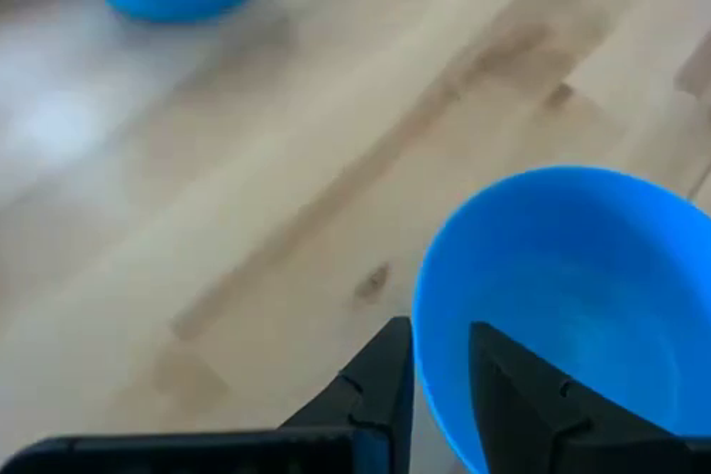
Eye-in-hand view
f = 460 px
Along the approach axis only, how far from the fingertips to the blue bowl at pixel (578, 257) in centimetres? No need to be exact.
7cm.
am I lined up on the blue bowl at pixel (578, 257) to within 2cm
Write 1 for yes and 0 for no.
0
